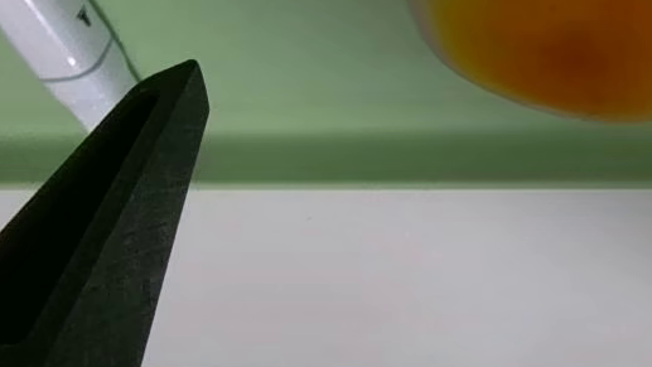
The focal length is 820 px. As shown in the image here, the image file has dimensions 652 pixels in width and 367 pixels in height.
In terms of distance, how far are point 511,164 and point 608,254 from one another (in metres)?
0.052

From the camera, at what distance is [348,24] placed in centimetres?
17.4

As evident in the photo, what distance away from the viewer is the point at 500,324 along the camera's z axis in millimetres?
263

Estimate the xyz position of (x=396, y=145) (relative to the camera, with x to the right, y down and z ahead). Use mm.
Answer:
(18, -9, 199)

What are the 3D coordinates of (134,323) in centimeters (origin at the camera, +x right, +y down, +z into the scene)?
(-2.1, 1.6, 9.8)

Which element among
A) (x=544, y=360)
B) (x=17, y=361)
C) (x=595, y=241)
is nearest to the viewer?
(x=17, y=361)

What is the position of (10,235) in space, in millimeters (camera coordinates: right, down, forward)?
(-32, 5, 90)

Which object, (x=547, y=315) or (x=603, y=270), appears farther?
(x=547, y=315)

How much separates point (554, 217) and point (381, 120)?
0.183 ft

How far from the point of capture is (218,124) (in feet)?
0.689

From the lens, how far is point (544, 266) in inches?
9.13

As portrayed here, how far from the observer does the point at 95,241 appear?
0.089m

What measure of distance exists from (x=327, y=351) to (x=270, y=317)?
27 millimetres

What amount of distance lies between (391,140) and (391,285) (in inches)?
2.78

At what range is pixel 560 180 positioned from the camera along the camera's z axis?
18.7 cm

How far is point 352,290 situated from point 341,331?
0.028 meters

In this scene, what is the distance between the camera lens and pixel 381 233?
0.775 feet

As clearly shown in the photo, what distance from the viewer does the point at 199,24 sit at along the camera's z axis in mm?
184

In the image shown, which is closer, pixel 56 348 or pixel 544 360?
pixel 56 348

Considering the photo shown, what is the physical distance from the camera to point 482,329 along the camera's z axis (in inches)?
10.51

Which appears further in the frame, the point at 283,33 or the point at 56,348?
the point at 283,33

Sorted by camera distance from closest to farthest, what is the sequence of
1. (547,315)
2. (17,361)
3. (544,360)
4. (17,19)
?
(17,361)
(17,19)
(547,315)
(544,360)
